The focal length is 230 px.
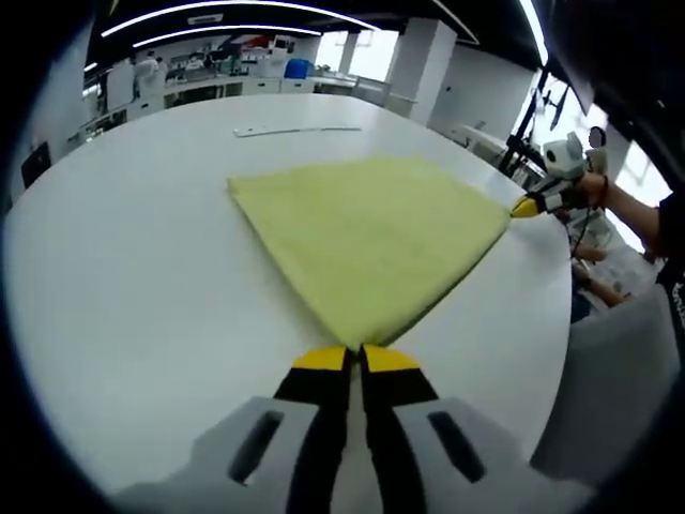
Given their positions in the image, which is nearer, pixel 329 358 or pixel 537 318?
pixel 329 358

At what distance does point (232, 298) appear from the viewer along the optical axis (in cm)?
13.8

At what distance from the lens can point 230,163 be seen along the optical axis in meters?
0.27

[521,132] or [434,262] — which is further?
[521,132]

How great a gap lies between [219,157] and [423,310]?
331 mm

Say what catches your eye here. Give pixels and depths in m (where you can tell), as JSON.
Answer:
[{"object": "white table", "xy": [128, 268]}, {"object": "yellow garment", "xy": [369, 236], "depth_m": 0.200}]

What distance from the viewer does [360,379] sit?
4.53 inches

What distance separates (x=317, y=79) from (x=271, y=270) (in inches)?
121.48

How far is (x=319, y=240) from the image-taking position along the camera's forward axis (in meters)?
0.18

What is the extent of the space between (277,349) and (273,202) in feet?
0.48

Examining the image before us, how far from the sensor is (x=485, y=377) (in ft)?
0.43

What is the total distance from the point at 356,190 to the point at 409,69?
187.08 inches

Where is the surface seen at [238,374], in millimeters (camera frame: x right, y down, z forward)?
(-66, 71, 104)

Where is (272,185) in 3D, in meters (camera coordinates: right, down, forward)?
(-0.091, -0.075, 0.238)

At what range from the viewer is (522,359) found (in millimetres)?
145

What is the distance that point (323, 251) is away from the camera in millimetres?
176

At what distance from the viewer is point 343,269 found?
6.52 inches
